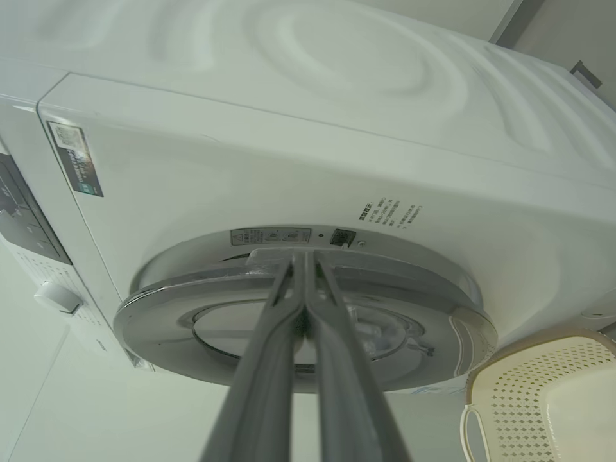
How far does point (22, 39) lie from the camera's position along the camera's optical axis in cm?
19.6

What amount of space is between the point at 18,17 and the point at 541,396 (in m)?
0.750

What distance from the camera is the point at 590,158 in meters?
0.297

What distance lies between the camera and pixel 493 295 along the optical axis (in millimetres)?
325

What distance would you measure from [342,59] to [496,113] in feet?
0.482

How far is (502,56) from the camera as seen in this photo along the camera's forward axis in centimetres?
40.6

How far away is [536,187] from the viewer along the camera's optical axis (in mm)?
241

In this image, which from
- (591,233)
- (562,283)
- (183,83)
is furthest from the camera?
(562,283)

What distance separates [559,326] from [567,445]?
0.786ft

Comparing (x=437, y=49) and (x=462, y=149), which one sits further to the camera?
(x=437, y=49)

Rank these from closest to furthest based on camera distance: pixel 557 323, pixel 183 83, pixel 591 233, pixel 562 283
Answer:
pixel 183 83 < pixel 591 233 < pixel 562 283 < pixel 557 323

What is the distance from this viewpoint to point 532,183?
0.243 metres

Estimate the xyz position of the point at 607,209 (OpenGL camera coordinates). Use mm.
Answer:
(235, 17, -251)

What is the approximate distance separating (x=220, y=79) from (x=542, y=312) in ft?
1.333

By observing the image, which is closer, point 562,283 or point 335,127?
point 335,127

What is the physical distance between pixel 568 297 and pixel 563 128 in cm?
17.2

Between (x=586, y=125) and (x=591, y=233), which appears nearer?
(x=591, y=233)

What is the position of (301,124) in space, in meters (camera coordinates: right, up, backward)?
(-0.005, 0.070, -0.213)

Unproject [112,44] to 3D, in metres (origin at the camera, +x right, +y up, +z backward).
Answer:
(-0.134, 0.128, -0.214)

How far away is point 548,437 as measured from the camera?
1.587 feet

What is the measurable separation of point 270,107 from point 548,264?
0.273m

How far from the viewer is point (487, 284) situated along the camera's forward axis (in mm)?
307

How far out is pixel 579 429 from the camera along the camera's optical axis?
1.486 feet
